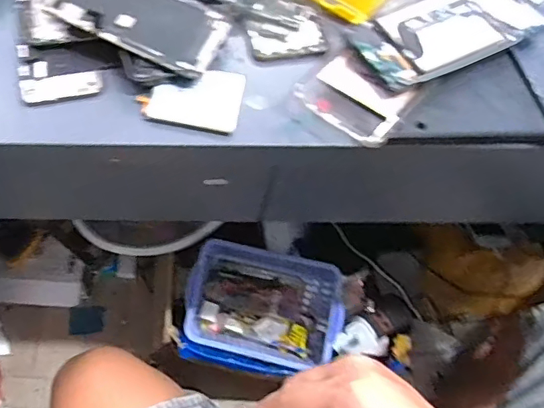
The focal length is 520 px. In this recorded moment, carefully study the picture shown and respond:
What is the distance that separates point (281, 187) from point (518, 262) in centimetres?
36.1

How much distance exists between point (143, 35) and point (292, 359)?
1.900 feet

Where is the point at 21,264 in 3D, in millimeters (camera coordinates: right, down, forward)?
(-484, 119, 934)

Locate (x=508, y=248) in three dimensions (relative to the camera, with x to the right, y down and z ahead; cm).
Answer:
(33.7, 6.1, 85.8)

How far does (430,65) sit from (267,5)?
15.2 cm

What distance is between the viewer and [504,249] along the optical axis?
2.823 feet

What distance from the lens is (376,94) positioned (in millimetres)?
431

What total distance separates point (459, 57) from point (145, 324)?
2.740 feet

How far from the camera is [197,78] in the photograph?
42.5cm

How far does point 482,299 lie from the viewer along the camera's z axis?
0.908 metres

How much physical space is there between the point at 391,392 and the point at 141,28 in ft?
1.094

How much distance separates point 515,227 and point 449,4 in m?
0.473

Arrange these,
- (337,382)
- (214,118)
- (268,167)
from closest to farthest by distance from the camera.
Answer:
(337,382) → (214,118) → (268,167)

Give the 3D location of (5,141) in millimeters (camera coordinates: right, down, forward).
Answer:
(-217, -51, 384)

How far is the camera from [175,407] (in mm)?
543

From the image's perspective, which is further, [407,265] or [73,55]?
[407,265]

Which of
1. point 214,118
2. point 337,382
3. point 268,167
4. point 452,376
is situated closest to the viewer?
point 337,382

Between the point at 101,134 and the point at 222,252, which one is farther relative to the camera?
the point at 222,252

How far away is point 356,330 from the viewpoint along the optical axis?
0.834 m

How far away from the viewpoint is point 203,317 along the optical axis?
850mm

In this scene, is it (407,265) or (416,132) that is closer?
(416,132)

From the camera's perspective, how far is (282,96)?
0.439m

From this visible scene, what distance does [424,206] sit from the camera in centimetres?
80.5
